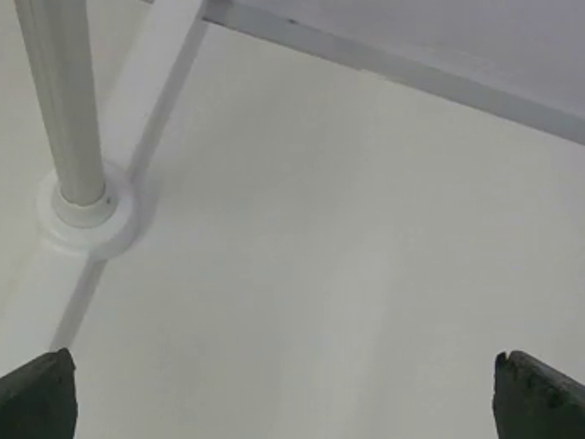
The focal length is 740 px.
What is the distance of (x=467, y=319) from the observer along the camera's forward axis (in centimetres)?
46.2

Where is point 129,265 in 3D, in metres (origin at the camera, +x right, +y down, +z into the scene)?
(-0.098, 0.028, 0.442)

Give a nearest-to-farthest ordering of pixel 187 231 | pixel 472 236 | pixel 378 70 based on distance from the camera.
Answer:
1. pixel 187 231
2. pixel 472 236
3. pixel 378 70

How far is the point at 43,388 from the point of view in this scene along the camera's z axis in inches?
4.93

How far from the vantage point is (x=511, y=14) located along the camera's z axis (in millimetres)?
479

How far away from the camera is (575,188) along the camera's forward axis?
0.517 meters

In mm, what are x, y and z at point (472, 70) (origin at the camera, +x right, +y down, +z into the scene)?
(128, -105, 532)

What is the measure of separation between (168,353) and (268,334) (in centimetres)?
6.0

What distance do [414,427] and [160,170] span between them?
0.737 ft

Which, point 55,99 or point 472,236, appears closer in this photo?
point 55,99

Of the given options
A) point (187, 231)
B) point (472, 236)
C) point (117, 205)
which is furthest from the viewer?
point (472, 236)

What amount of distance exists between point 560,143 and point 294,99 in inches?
7.63

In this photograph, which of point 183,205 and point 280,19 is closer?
point 183,205

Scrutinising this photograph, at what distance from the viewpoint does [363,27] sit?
0.523 metres

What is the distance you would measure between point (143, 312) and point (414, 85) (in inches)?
9.91

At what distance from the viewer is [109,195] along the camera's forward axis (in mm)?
421

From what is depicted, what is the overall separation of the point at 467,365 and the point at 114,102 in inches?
10.89

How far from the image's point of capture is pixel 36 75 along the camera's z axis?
29.1 cm

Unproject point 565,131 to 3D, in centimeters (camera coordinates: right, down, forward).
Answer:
(19.7, -6.3, 53.7)

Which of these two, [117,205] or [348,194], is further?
[348,194]

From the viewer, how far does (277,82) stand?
51.5 centimetres

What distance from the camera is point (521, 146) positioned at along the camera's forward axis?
524 mm
